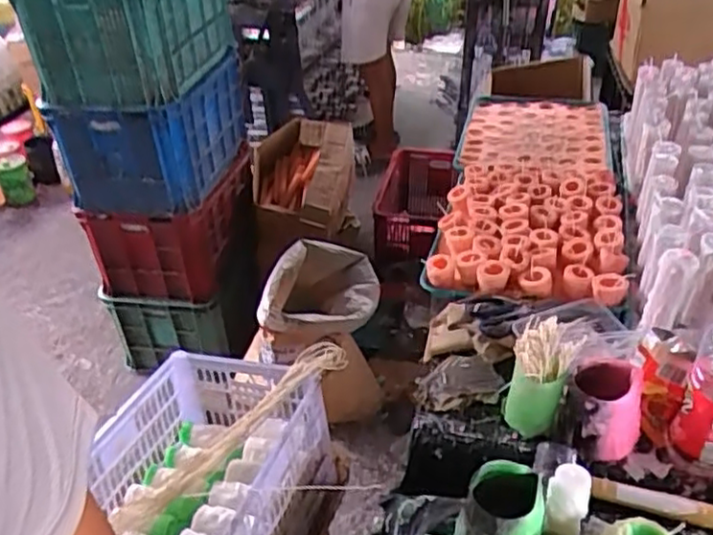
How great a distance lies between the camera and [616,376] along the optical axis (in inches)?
32.95

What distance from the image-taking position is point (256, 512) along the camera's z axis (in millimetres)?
939

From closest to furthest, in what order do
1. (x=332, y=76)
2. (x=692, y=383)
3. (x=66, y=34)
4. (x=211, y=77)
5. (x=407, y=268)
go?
(x=692, y=383)
(x=66, y=34)
(x=211, y=77)
(x=407, y=268)
(x=332, y=76)

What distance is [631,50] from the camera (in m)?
2.007

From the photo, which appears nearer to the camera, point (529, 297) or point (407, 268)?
point (529, 297)

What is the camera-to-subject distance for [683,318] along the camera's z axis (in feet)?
3.324

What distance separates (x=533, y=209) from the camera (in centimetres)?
121.5

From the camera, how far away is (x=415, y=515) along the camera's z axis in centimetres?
80.9

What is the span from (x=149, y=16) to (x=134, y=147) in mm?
292

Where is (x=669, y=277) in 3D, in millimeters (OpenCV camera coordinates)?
(437, 14, 941)

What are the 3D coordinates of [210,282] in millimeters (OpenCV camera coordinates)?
(-360, 37, 1660)

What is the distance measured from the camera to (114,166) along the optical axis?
155.5 centimetres

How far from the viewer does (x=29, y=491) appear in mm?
310

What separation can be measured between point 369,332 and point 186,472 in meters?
0.956

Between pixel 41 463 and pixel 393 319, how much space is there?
5.296ft

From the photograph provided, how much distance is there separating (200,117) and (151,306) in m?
0.511

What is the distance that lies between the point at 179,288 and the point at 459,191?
78.4 cm

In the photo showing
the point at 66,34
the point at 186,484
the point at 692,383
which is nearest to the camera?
the point at 692,383

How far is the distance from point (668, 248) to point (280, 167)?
1.336 m

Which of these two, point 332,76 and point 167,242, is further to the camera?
point 332,76

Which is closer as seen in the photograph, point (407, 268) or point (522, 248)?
point (522, 248)

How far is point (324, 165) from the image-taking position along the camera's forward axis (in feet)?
6.233

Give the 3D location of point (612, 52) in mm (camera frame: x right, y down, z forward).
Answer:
(787, -660, 2071)
